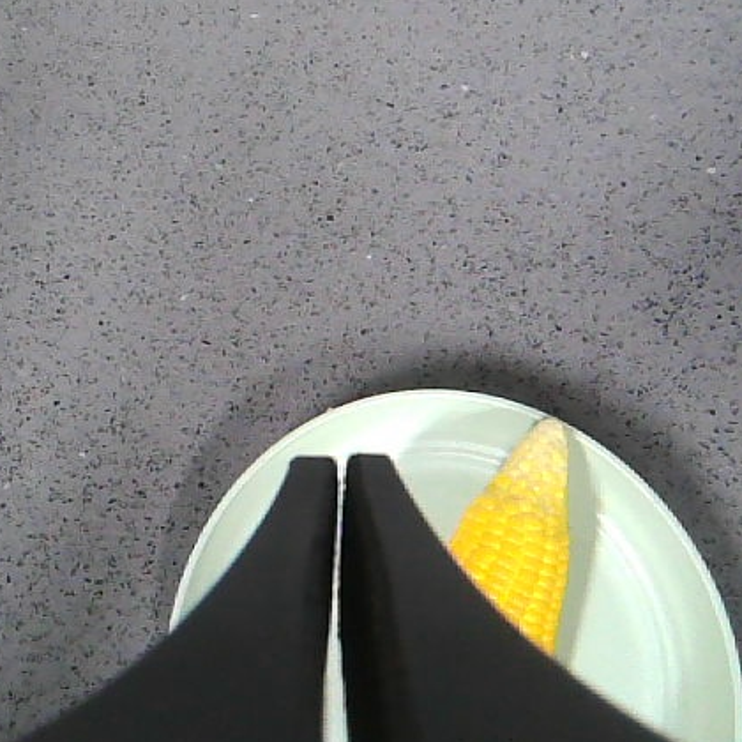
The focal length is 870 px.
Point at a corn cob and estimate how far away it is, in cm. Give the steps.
Position in the image: (509, 545)
Opposite edges: (454, 536), (567, 536)
Apparent size = 567 - 454 = 113 px
True size ~ 3.8 cm
Depth = focal length * true size / apparent size = 870 * 3.8 / 113 = 29.3 cm
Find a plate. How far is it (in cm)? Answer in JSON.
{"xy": [647, 638], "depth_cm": 30.4}
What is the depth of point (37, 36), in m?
0.450
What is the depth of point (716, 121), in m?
0.361
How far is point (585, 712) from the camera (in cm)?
6.3
